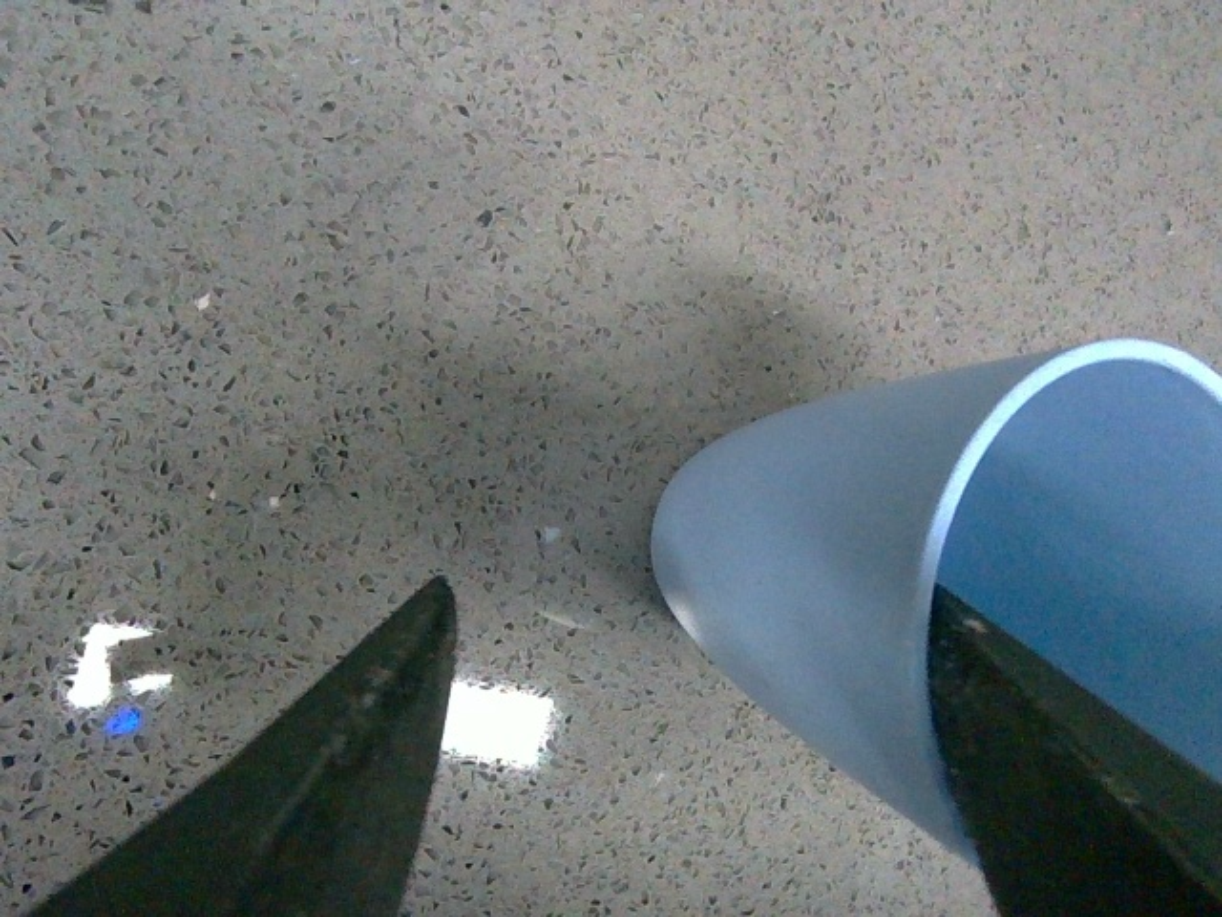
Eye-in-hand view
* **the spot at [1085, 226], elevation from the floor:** 0.0 cm.
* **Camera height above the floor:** 17.1 cm.
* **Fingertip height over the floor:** 8.0 cm.
